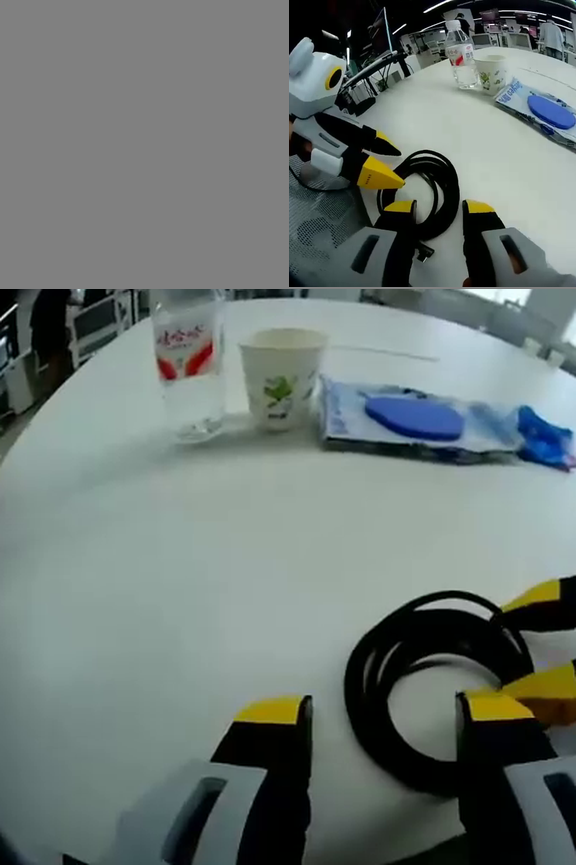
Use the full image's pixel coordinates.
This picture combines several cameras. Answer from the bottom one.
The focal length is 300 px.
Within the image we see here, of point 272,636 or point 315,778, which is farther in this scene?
point 272,636

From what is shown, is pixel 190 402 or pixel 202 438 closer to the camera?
pixel 190 402

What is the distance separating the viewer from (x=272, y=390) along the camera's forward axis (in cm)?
20.2

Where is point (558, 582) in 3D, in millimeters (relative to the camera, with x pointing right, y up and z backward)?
(146, -4, -116)

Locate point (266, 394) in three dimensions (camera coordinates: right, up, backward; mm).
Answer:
(-26, 141, -206)

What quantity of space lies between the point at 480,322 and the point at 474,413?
82.57 inches

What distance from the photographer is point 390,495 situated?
7.98 inches

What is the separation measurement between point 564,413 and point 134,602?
754 mm

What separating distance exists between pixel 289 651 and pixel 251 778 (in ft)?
0.28

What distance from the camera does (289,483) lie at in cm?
20.8

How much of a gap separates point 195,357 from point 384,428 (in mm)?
177

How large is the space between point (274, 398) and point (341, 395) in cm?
8.4

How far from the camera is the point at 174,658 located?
0.15 m

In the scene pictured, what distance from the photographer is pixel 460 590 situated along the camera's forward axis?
154mm

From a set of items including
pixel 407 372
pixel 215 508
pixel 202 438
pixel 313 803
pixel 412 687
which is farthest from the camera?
pixel 407 372

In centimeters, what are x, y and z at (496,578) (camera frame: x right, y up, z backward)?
(13.8, -0.2, -16.6)

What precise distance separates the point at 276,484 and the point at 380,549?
0.285 ft

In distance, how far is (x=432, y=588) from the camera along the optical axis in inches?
6.48

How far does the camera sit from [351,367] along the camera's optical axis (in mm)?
324

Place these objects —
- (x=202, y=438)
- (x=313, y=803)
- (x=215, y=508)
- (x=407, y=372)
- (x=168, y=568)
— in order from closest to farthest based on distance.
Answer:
(x=313, y=803) → (x=168, y=568) → (x=215, y=508) → (x=202, y=438) → (x=407, y=372)

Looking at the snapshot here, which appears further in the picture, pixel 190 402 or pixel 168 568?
pixel 190 402

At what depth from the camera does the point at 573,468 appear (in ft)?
0.78

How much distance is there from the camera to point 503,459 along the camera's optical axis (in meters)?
0.24
